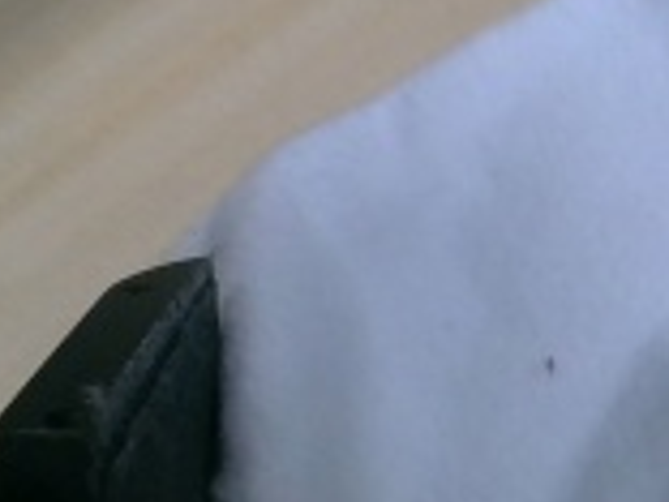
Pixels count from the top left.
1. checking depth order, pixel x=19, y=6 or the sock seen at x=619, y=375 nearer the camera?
the sock seen at x=619, y=375
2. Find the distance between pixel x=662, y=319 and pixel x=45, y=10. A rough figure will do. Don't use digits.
eleven centimetres
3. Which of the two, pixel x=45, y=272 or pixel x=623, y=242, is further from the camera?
pixel x=45, y=272
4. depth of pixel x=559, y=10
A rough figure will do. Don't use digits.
thirteen centimetres
